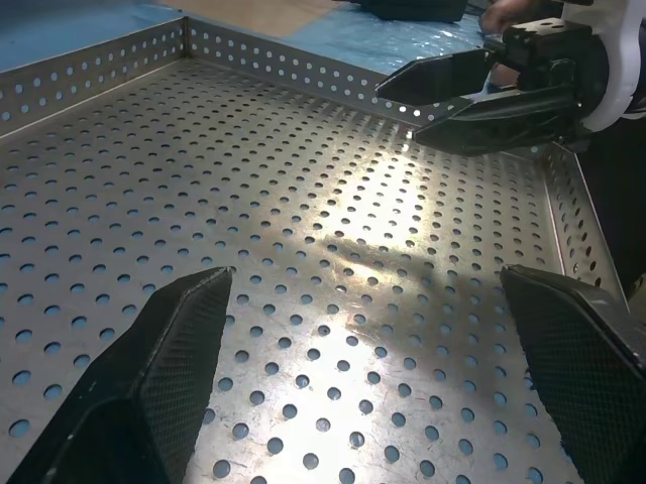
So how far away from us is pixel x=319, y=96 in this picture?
Roughly 434 mm.
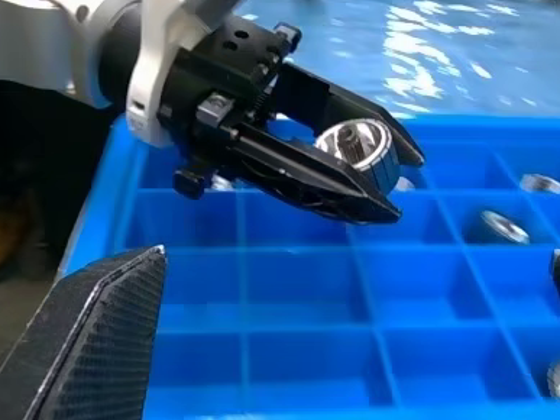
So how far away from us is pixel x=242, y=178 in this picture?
Roughly 245 mm.
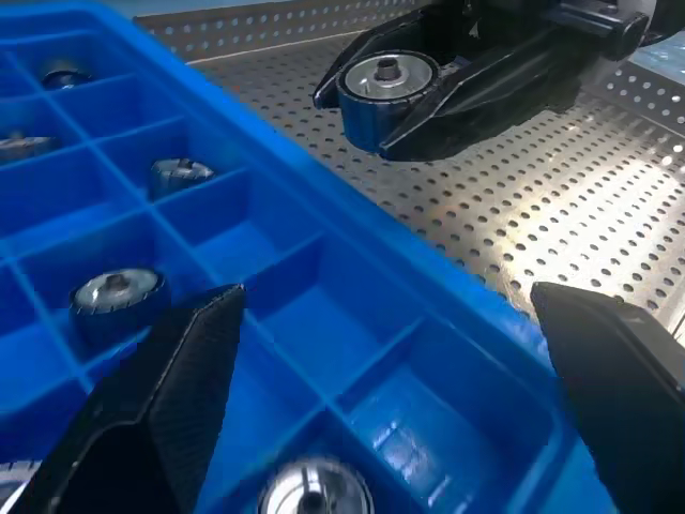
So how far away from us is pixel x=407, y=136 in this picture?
Roughly 134 mm.
